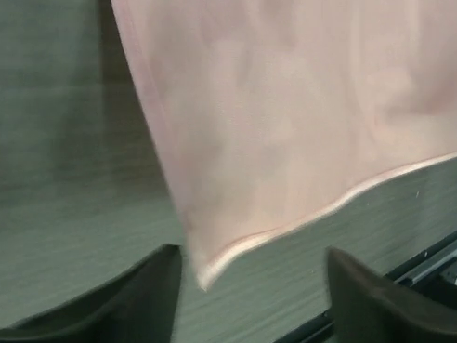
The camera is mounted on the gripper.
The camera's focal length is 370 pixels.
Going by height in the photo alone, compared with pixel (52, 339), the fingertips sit higher.
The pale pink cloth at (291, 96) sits 13.7 cm from the gripper's fingertips.
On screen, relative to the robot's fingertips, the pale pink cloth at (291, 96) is higher.
